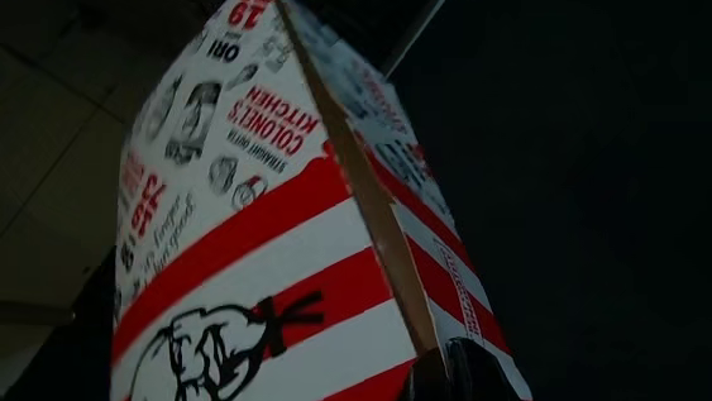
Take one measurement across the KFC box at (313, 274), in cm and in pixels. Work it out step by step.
Physical span ≈ 12.5 cm
Endpoints: (116, 266), (479, 281)
Apparent span = √((479 - 116)² + (281 - 266)²) = 363 px
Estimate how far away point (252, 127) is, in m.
0.15
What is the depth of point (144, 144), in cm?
19.0
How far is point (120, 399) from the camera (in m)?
0.15
